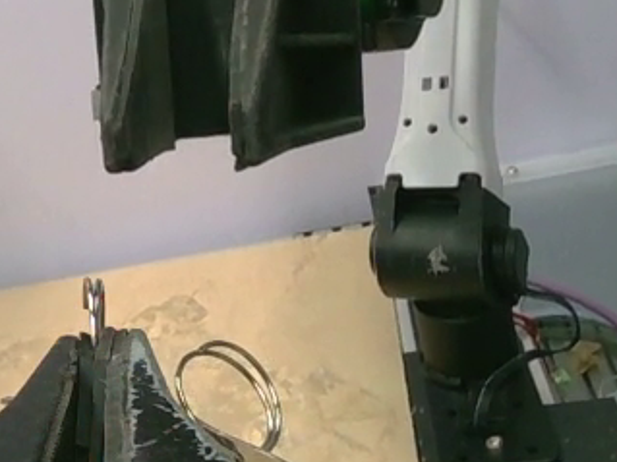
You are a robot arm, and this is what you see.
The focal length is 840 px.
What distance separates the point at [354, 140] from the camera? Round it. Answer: 85 cm.
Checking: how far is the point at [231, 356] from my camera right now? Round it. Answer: 69 cm.
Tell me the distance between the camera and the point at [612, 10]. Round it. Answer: 79 cm.
